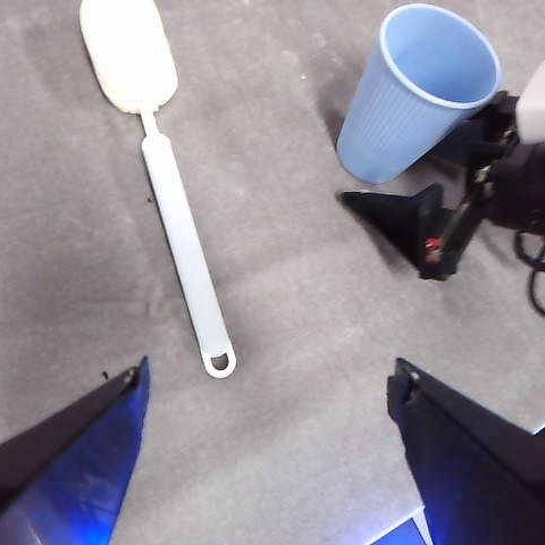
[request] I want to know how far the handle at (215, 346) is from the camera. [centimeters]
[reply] approx. 31.3 centimeters
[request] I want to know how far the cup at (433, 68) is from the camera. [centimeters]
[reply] approx. 35.7 centimeters
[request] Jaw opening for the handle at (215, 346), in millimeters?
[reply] approx. 18 millimeters
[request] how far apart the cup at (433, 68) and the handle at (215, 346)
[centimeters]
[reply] approx. 24.0 centimeters
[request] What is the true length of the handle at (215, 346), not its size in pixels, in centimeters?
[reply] approx. 17.0 centimeters
